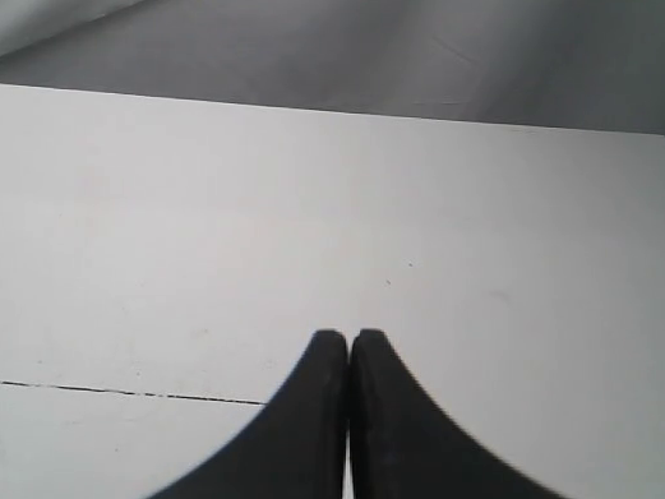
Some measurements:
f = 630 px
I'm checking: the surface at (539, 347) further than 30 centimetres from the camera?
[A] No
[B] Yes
B

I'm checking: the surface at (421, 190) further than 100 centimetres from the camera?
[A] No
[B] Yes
A

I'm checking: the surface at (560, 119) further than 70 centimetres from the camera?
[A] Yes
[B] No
A

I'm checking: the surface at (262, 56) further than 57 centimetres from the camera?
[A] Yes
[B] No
A

